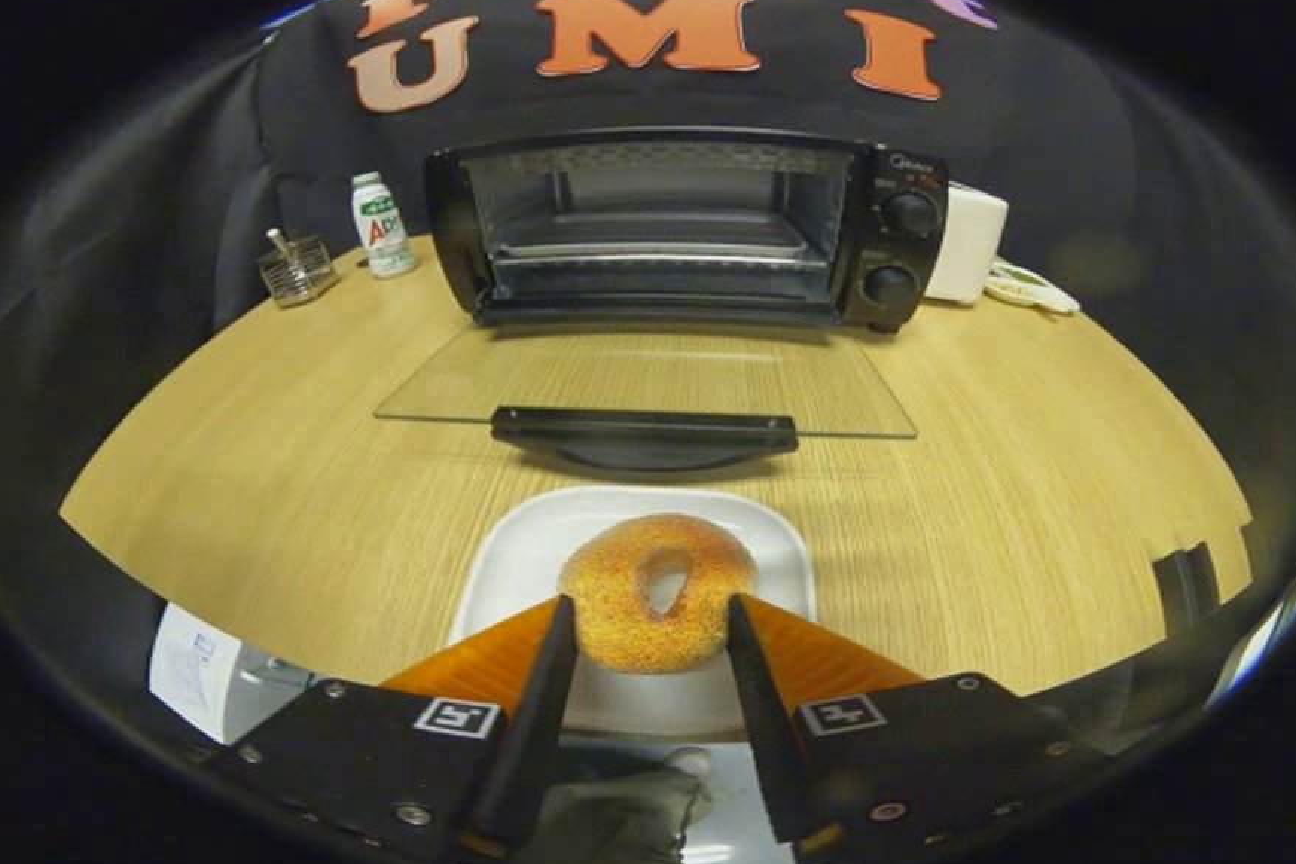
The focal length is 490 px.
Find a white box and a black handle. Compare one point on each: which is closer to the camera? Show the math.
White box: pixel (969, 241), depth ≈ 35.0 cm
Black handle: pixel (645, 434), depth ≈ 22.1 cm
Depths: 22.1 < 35.0
Answer: black handle
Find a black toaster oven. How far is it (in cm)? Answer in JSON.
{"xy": [685, 229], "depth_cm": 39.1}
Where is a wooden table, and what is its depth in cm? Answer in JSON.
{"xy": [283, 479], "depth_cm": 24.5}
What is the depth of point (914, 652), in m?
0.16
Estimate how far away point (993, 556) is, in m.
0.19
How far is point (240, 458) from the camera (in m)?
0.26
